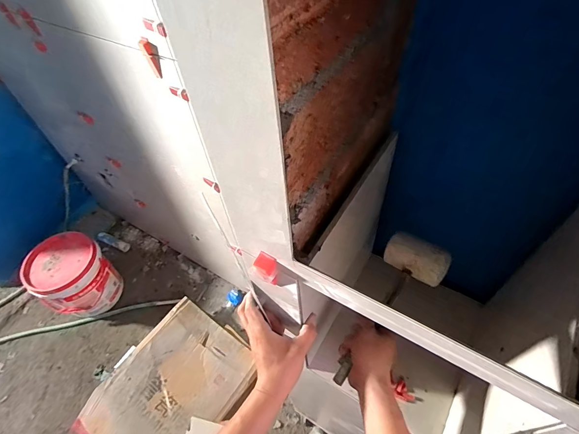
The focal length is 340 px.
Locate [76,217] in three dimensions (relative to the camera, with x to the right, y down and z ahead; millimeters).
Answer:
(-1251, 5, 1975)

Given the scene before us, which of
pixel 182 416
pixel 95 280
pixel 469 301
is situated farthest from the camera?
pixel 95 280

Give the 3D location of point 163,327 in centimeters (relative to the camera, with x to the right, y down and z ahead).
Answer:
(-55.8, 49.1, 149.3)

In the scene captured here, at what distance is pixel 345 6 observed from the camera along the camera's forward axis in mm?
260

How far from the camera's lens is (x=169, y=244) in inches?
72.31

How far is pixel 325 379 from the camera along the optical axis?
136.2cm

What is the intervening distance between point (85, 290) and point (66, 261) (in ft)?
0.494

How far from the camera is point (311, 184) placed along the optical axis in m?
0.352

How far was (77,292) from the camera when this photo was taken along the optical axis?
1.470 m

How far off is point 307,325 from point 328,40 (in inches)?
14.67

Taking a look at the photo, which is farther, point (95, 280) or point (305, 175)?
point (95, 280)

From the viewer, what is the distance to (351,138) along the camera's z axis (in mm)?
406

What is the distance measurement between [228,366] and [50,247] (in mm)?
947

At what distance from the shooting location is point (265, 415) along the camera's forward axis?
451mm

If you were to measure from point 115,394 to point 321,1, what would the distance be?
5.146ft

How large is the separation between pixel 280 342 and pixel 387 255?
0.864ft

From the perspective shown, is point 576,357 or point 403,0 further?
point 403,0

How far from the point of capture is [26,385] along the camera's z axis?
1.473 metres

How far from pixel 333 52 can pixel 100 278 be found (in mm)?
1622

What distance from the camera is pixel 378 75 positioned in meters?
0.397

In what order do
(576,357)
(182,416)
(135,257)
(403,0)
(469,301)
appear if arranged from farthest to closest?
(135,257) > (182,416) > (469,301) > (403,0) > (576,357)

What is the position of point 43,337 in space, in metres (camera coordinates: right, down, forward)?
(-1.162, 0.569, 1.590)

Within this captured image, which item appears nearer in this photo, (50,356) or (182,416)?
(182,416)
